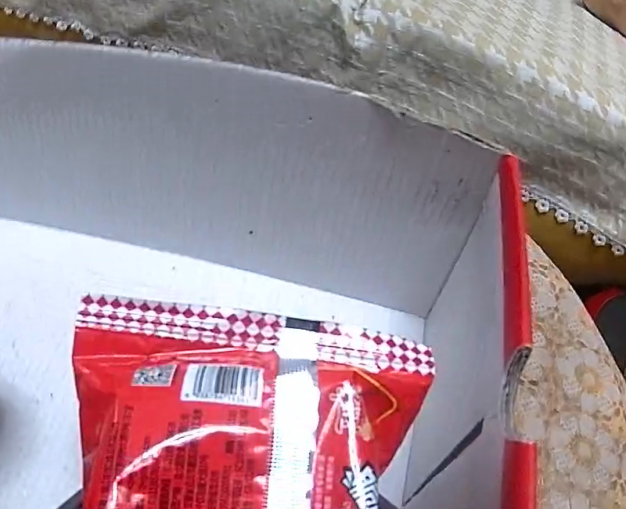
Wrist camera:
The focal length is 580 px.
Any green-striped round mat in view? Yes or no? No.
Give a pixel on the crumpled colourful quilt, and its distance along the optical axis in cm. Can't see any crumpled colourful quilt.
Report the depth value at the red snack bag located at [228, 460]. 11.7cm.
